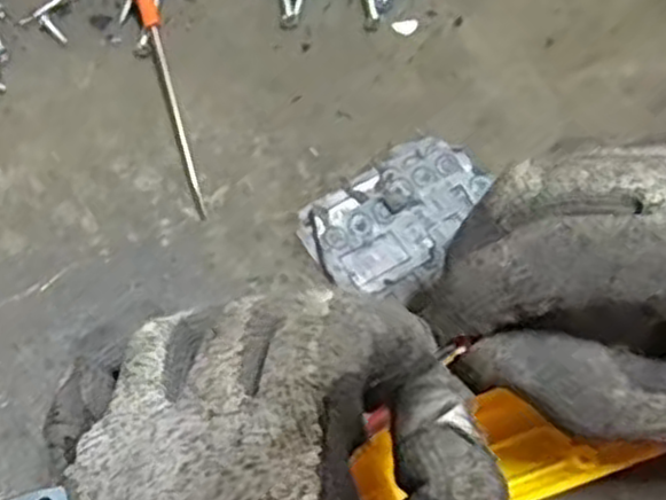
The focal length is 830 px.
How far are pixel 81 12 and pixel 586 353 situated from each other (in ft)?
0.71

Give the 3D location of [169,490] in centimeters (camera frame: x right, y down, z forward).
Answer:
(-3.4, 4.9, 16.6)

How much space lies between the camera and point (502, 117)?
1.123ft

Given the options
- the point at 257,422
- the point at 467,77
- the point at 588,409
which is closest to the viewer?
the point at 257,422

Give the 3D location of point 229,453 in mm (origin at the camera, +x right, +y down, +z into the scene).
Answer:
(-21, 40, 163)

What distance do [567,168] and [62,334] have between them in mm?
163

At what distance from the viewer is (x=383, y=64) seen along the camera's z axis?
339mm

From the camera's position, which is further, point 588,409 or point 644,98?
point 644,98

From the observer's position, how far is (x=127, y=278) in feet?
0.93

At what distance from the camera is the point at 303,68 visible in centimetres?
33.0

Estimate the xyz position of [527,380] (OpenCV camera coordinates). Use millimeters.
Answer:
(46, 33, 225)

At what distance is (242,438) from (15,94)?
193 mm

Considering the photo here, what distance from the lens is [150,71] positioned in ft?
1.02

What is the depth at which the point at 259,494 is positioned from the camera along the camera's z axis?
0.15 meters

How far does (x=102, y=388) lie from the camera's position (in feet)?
0.67

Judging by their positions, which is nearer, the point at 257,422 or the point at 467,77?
the point at 257,422

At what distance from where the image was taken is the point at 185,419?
0.18 meters

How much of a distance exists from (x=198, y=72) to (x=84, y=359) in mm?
148

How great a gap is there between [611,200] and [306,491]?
10.7 centimetres

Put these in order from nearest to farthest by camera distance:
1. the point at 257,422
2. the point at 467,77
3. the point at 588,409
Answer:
the point at 257,422
the point at 588,409
the point at 467,77

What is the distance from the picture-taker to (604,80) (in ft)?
1.17
